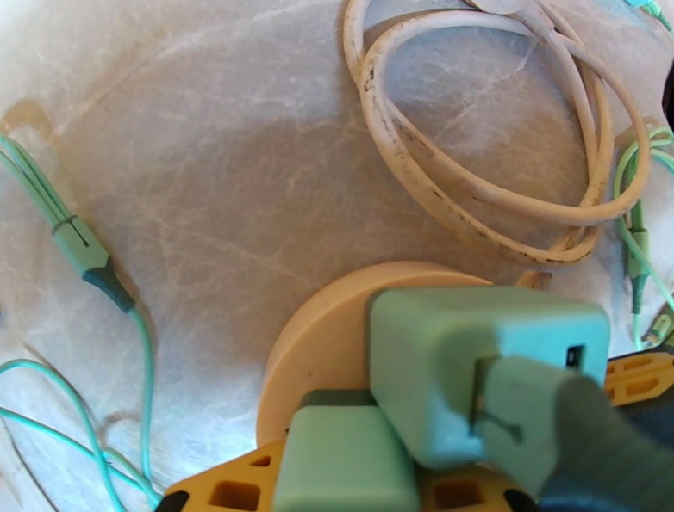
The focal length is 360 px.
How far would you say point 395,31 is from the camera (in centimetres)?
10.8

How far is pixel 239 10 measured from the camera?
0.357 ft

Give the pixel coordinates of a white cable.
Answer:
[476, 182]

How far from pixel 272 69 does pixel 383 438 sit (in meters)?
0.116

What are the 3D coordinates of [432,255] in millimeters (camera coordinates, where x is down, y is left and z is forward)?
(0, -33, 122)

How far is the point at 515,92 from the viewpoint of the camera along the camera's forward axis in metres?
0.120

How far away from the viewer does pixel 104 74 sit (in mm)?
106

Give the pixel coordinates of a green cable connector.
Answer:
(543, 427)

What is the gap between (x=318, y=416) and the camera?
0.244 feet

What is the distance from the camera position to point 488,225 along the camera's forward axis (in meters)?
0.123

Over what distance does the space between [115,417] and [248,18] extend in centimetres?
16.5

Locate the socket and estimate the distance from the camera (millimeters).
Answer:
[324, 340], 91 millimeters

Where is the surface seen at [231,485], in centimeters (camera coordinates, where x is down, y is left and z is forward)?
(4.8, 2.2, 6.2)

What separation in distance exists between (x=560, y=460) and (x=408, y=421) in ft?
0.096

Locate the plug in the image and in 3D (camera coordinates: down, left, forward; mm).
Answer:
(476, 366), at (17, -21, 51)

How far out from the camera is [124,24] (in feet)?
0.342

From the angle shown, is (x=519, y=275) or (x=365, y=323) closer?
(x=365, y=323)

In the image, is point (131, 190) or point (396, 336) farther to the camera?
point (131, 190)

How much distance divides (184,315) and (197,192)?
42 millimetres

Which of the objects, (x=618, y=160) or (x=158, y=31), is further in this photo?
(x=618, y=160)

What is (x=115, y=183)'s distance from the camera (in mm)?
110
